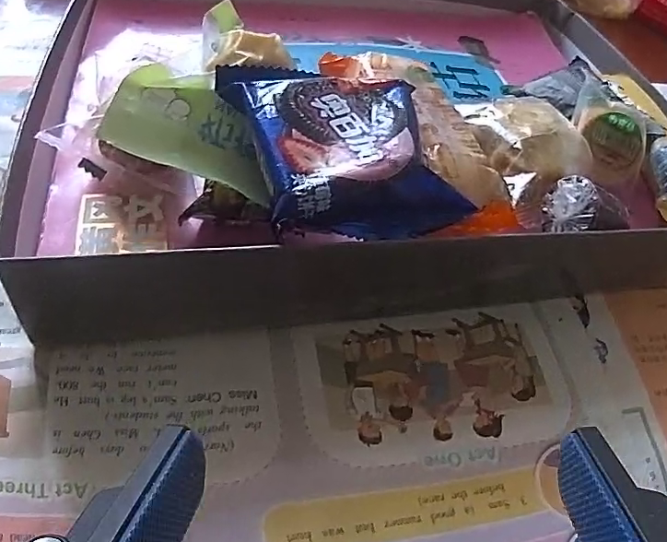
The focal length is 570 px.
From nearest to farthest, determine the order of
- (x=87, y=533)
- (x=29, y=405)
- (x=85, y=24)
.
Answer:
(x=87, y=533) → (x=29, y=405) → (x=85, y=24)

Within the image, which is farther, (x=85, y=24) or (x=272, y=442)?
(x=85, y=24)

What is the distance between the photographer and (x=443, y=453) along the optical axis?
16.1 centimetres

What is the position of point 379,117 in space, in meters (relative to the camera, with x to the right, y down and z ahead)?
(0.013, -0.047, 0.170)

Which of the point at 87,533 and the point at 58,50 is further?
the point at 58,50

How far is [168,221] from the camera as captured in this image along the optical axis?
0.189 meters

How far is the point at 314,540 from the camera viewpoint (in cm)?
13.8

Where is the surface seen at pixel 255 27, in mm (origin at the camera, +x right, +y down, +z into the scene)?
(-45, -134, 292)

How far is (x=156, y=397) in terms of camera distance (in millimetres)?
159

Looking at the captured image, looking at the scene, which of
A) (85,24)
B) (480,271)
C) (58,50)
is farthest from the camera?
(85,24)

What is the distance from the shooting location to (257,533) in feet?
0.450

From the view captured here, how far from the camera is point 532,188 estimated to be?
0.195 m

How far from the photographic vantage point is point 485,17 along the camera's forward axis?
341mm

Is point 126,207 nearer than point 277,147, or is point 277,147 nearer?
point 277,147

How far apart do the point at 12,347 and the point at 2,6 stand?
0.933 feet

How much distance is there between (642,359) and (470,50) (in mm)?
210

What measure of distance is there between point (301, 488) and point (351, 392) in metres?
0.035

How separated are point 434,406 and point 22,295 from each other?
0.127 meters

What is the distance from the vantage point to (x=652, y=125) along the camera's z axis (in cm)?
23.0

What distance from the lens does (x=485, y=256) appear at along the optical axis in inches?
6.79

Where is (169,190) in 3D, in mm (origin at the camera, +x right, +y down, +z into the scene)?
(-57, -28, 190)

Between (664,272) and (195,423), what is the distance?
0.635ft

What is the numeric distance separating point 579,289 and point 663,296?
5.1 centimetres
